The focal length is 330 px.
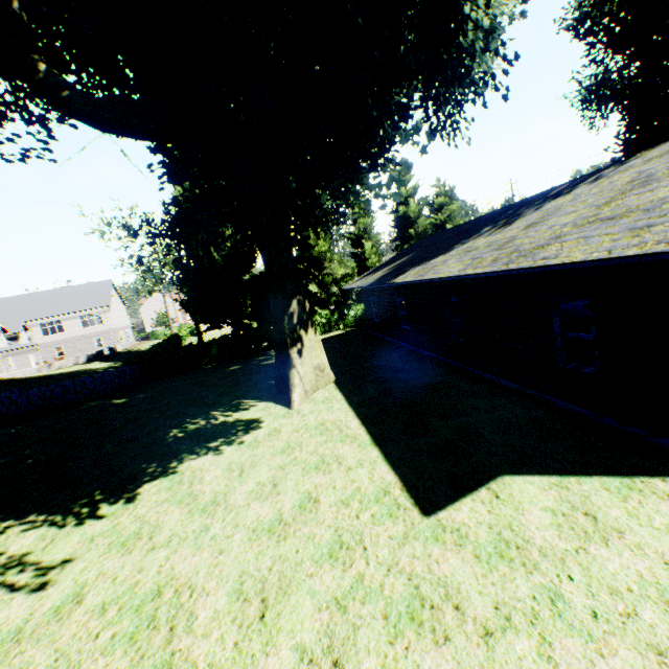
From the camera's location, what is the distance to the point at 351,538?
5.39 metres

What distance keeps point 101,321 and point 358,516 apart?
6062 cm

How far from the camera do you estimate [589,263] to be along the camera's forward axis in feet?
17.0

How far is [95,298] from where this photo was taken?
169ft

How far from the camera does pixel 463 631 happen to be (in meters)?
3.71

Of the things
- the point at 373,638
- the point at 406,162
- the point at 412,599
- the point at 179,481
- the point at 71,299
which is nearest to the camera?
the point at 373,638

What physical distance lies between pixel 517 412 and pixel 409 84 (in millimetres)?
8168

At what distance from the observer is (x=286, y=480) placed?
749 centimetres

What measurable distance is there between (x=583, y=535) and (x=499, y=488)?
1.36 m

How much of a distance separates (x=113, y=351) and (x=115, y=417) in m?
38.3

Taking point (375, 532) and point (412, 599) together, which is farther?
point (375, 532)

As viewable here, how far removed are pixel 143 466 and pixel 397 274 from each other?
11.8 meters

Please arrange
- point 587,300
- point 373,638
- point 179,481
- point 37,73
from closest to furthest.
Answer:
point 373,638
point 587,300
point 179,481
point 37,73

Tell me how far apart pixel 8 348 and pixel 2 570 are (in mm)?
48874

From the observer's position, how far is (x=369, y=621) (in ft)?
13.3

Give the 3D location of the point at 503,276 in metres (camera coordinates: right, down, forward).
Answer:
(4.55, -1.56, 9.02)

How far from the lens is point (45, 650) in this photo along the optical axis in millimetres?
4570

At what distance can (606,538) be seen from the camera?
4453 millimetres

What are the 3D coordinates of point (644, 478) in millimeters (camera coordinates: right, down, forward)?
(4959, 2299, 5352)

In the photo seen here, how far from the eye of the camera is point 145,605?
16.3 feet

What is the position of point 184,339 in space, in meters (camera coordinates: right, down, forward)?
(-21.67, 0.68, 48.31)

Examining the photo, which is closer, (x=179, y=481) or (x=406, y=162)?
(x=179, y=481)

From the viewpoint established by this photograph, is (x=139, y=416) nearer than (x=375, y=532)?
No
